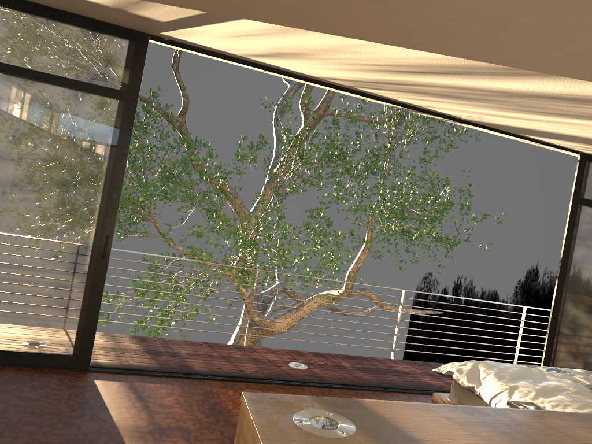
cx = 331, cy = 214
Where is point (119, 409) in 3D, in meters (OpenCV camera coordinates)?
(-1.32, 1.22, 3.19)

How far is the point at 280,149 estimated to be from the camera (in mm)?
14106

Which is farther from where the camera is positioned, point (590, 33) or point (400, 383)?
point (400, 383)

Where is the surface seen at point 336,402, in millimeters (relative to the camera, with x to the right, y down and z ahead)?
(12, 465, 1266)

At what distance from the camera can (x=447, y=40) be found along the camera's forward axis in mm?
1934

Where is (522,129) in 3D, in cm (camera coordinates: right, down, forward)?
(156, -69, 417)

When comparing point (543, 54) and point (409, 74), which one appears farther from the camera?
point (409, 74)

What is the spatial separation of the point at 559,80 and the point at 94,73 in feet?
10.1

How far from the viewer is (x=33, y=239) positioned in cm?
356

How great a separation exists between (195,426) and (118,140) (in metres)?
2.04

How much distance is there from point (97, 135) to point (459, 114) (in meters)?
2.77

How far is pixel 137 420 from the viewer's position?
10.1ft

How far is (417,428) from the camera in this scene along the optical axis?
119 cm

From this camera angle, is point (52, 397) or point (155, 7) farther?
point (52, 397)

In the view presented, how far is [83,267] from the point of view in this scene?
3666 mm

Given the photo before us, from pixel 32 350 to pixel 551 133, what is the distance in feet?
13.6

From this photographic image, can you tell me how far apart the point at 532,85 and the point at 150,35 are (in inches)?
108

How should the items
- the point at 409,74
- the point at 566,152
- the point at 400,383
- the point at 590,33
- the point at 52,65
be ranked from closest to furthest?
the point at 590,33, the point at 409,74, the point at 52,65, the point at 400,383, the point at 566,152

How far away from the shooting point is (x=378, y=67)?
2.80m

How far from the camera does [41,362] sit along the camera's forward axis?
3.61 m

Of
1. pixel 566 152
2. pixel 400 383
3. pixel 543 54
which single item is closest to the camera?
pixel 543 54

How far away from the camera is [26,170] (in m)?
3.52

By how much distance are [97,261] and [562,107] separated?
3.20m
